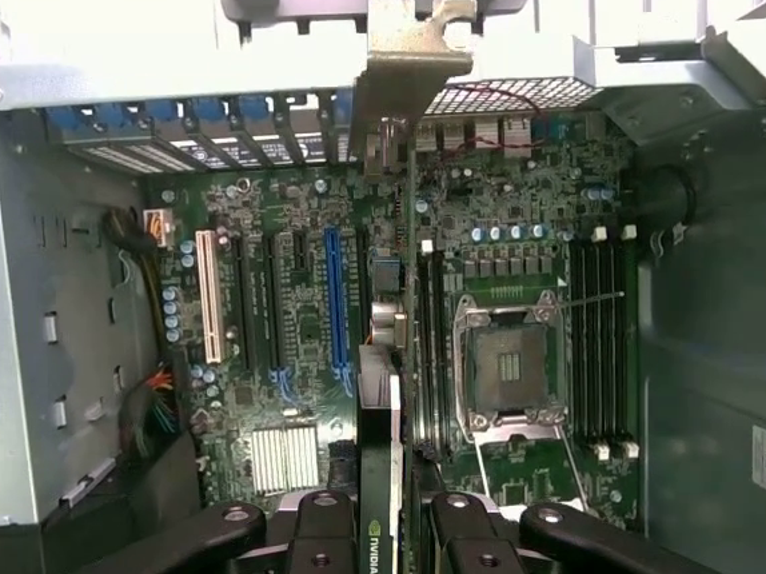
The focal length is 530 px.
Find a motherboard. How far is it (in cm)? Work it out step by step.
Pixel: (482, 262)
Edges: (166, 327), (637, 319)
Size in pixels = √((637 − 166)² + (327 − 319)²) = 471 px
True size ≈ 31.9 cm
Depth = focal length × true size / size in pixels = 530 × 31.9 / 471 = 35.9 cm
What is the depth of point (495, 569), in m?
0.080
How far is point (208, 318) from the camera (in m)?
0.340
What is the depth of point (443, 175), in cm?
34.6
